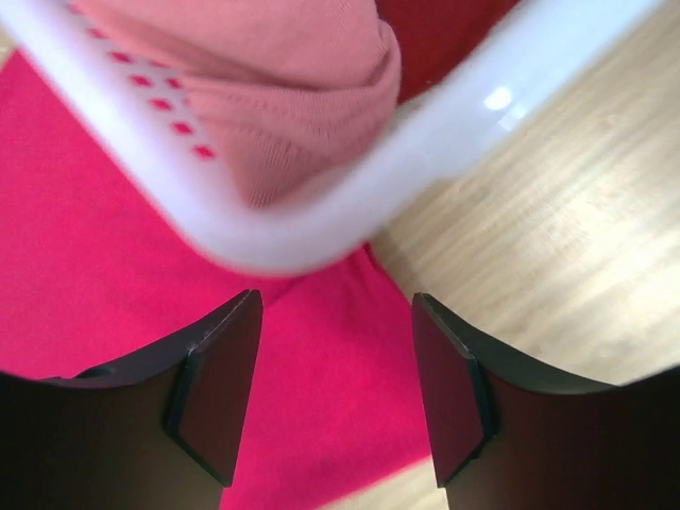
Point column 254, row 255 is less than 9 in from camera, true? (Y/N) Y
Check whether the distance from the camera to point column 253, row 189 exceeds 8 in. (Y/N) N
Please give distance of point column 254, row 255 from point column 659, row 350. (in inches) 7.1
I need to know: is point column 662, row 294 nearer the camera than point column 249, row 388 is? (Y/N) N
Point column 151, row 218 is how far from the camera? (in inches) 9.6
Depth-wise, point column 659, row 350 or point column 23, row 347: which comes first? point column 659, row 350
